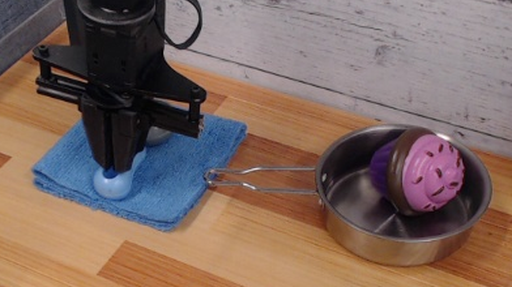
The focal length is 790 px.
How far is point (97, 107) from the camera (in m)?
0.451
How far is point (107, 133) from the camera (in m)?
0.477
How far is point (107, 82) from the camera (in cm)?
43.8
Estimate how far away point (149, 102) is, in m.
0.452
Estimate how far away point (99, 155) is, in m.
0.480
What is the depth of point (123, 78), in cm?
43.4
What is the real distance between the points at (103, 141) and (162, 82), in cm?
5.8
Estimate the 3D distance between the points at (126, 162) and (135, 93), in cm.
4.6
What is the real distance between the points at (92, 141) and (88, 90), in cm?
3.3
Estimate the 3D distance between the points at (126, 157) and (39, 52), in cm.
7.7
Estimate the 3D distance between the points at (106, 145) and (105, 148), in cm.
0.2
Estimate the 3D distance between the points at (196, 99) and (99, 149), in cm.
7.6
